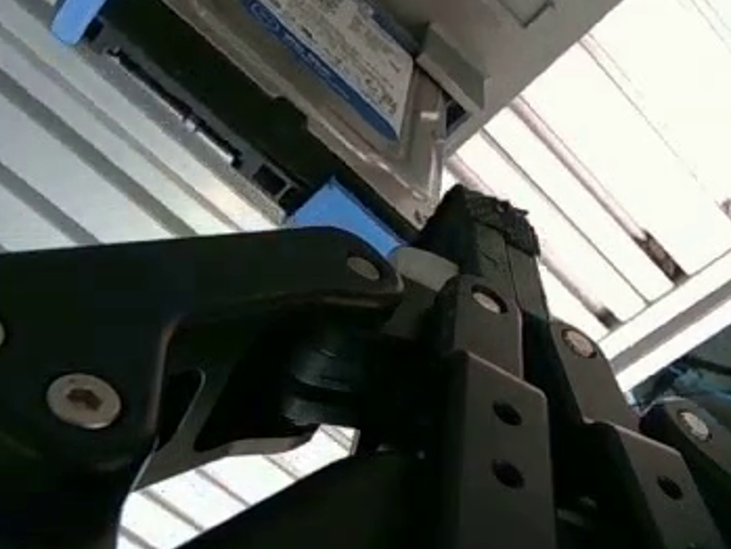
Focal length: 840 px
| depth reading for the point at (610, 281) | 15.7 inches. |
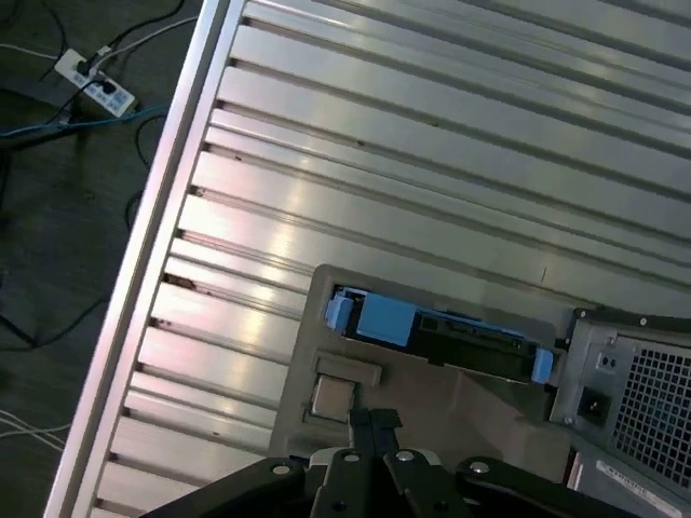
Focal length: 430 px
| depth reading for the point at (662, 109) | 15.3 inches. |
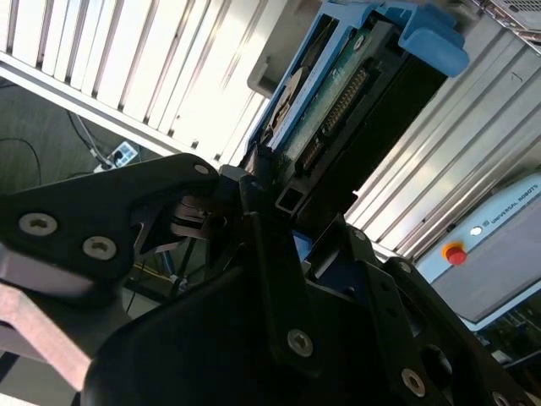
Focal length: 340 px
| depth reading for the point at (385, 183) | 21.3 inches. |
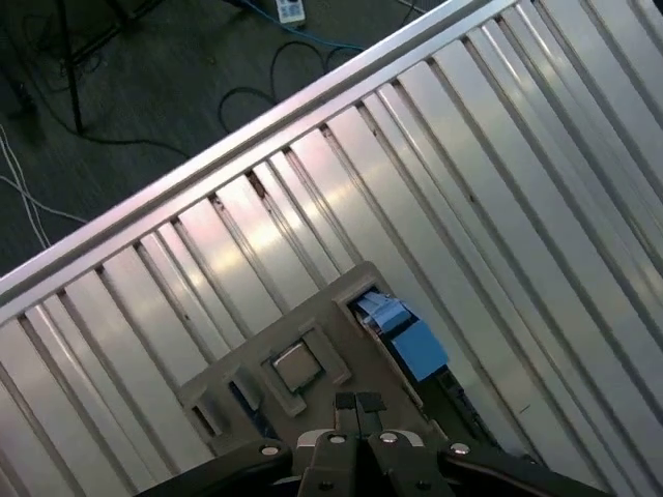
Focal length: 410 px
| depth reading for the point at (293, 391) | 13.8 inches. |
